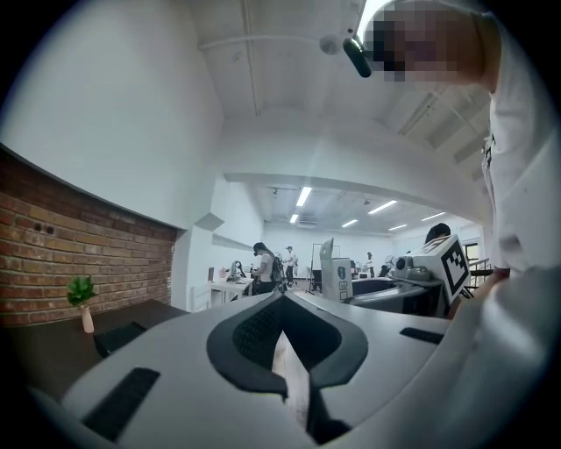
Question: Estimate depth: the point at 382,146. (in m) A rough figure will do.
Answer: 1.6 metres

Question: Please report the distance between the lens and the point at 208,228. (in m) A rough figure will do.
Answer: 1.4 metres

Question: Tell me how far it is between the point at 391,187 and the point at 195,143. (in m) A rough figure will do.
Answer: 2.5 metres

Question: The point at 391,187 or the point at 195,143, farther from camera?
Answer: the point at 391,187

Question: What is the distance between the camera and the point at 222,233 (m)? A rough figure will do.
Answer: 2.0 metres

